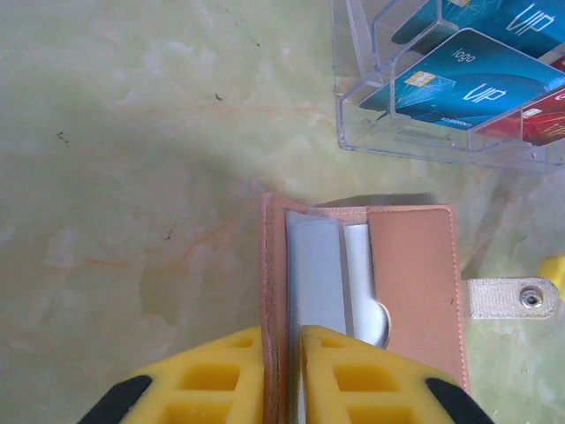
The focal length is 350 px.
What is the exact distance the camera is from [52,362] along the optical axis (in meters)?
0.10

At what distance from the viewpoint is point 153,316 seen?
111 mm

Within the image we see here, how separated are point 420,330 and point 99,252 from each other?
0.431ft

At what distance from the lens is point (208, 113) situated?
126 millimetres

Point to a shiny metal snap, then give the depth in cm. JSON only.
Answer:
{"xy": [530, 297], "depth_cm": 16.6}

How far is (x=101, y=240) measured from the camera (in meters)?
0.10

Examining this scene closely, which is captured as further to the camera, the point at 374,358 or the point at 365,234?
the point at 365,234

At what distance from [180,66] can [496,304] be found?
0.604 ft

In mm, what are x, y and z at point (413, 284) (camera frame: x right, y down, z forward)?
(58, 32, 153)

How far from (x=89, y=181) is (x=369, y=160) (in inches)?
4.65

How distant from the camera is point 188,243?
0.12 m

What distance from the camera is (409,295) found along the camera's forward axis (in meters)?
0.15

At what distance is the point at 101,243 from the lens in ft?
0.34

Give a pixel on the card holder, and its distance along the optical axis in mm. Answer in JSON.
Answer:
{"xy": [410, 283], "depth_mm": 153}

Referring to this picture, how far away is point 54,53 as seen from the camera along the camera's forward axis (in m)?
0.10

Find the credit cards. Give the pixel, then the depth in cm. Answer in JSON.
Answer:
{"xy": [477, 84], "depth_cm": 15.2}

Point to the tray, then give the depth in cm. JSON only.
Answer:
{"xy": [353, 115], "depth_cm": 16.2}

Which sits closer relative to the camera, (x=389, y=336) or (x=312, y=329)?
(x=312, y=329)

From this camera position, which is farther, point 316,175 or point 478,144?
point 478,144

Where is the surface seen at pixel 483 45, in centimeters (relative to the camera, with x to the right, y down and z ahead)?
(7.4, -6.1, 12.7)

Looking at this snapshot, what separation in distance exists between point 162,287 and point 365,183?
0.10 metres
